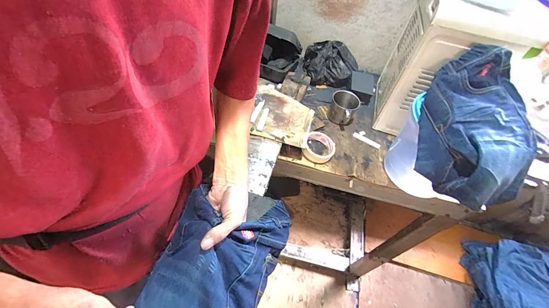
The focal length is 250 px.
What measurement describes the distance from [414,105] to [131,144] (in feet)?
1.850

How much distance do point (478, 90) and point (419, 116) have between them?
123mm

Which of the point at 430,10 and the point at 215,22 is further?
the point at 430,10

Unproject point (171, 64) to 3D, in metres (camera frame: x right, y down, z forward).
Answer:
(-0.105, -0.091, 0.250)

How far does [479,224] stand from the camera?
5.260ft

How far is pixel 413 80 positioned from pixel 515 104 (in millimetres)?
216

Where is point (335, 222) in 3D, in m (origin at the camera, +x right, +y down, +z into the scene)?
(0.369, 0.411, 1.474)

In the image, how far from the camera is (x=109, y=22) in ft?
0.604

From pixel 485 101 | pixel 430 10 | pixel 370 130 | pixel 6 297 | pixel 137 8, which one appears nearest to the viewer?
pixel 137 8

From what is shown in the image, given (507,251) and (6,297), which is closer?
(6,297)

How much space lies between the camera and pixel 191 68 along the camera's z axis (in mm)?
274

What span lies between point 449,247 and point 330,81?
1268mm

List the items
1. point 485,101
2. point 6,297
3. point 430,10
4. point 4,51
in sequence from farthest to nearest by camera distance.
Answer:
point 430,10
point 485,101
point 6,297
point 4,51

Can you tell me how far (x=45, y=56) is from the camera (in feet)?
0.568

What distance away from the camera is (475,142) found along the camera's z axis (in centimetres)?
44.3

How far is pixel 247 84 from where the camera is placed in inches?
16.56

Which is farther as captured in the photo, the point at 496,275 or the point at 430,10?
the point at 496,275

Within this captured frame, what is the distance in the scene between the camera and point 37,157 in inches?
8.48

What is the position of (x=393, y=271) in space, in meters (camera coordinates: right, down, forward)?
(0.646, 0.642, 1.333)

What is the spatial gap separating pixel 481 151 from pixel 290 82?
56.9 centimetres

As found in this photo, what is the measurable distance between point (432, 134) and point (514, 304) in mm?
1295

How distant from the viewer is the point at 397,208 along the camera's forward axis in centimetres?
133.2

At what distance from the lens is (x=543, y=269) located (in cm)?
124.9
